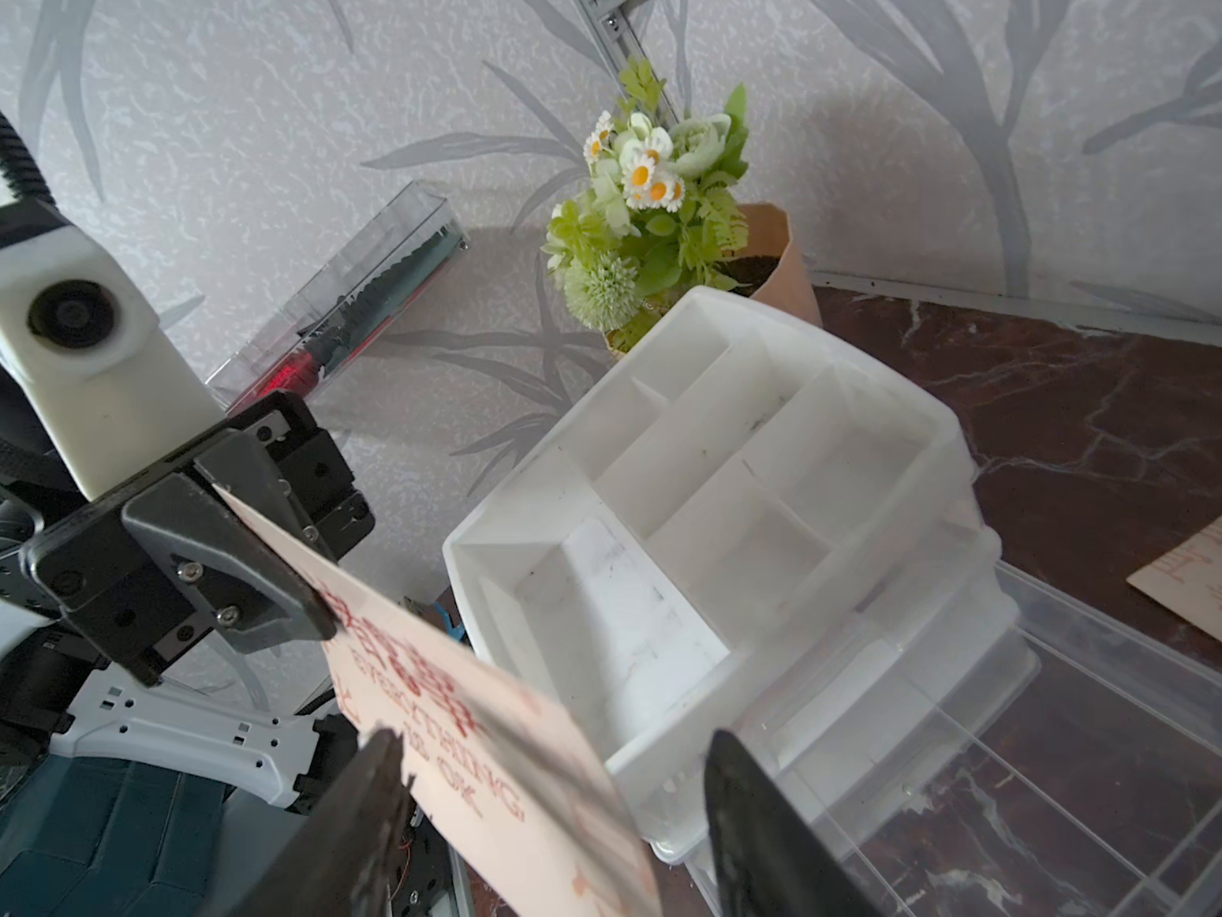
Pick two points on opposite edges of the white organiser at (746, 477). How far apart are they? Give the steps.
True size ≈ 18.5 cm
Edge pixels: (582, 398), (821, 649)
Size in the image = √((821 - 582)² + (649 - 398)²) = 347 px
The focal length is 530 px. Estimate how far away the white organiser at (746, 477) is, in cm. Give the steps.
Distance from the camera = focal length · true size / size in the image = 530 · 18.5 / 347 = 28.3 cm
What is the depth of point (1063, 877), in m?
0.284
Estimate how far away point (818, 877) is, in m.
0.063
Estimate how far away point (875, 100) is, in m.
0.494
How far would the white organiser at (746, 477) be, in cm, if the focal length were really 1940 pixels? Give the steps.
Distance from the camera = focal length · true size / size in the image = 1940 · 18.5 / 347 = 103.4 cm
